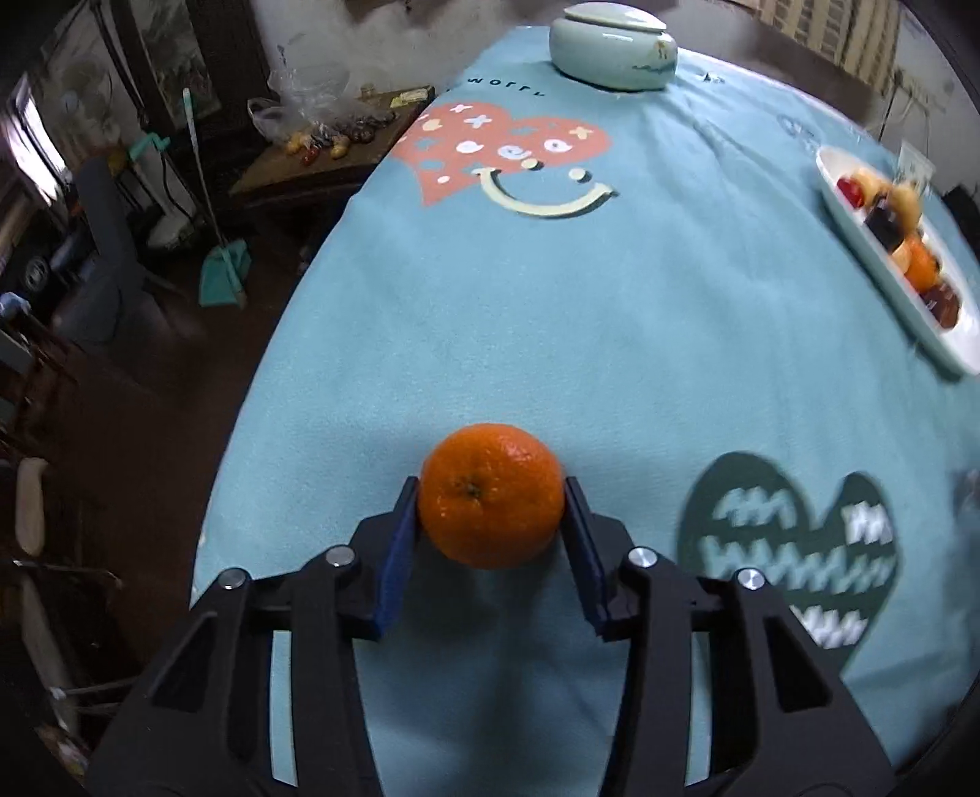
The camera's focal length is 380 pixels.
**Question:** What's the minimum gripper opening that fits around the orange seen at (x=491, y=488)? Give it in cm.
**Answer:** 4.1 cm

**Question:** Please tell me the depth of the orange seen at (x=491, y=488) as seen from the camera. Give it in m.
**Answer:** 0.096 m

